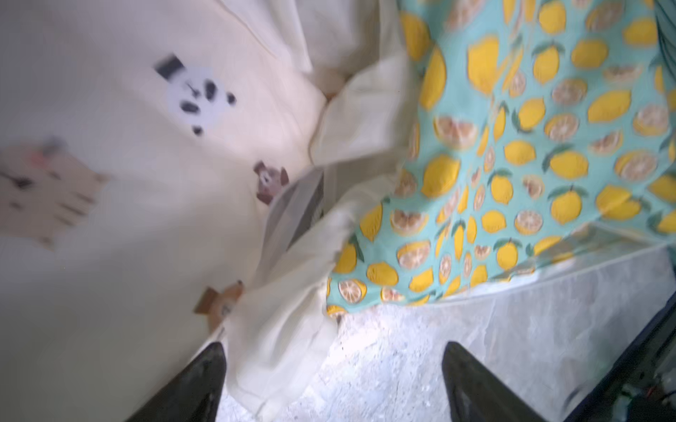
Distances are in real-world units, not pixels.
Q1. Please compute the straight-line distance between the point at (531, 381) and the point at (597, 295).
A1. Around 158mm, point to point.

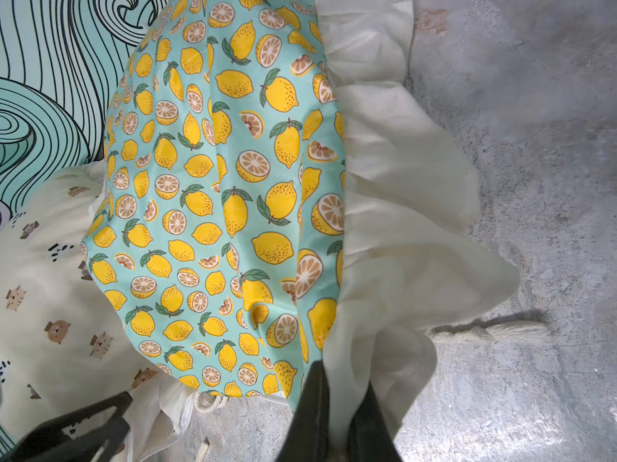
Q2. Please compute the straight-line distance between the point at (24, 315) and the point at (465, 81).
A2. Around 552mm, point to point.

